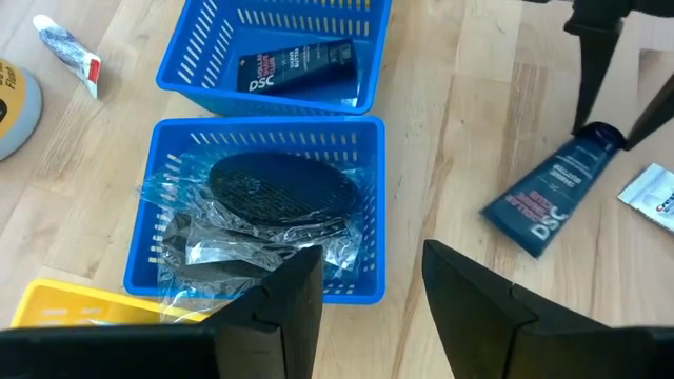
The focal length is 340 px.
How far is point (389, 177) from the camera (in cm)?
26.1
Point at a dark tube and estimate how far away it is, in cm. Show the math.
Pixel: (530, 212)
Opposite edges: (508, 235), (598, 122)
Apparent span = √((598 − 508)² + (235 − 122)²) = 144 px
Real span ≈ 10.1 cm
Distance = focal length × real span / apparent span = 340 × 10.1 / 144 = 23.8 cm
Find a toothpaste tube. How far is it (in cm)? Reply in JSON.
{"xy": [80, 59], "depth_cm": 28.9}
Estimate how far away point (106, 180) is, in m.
0.282
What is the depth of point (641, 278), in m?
0.226
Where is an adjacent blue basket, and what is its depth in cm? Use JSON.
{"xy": [228, 30], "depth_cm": 29.7}
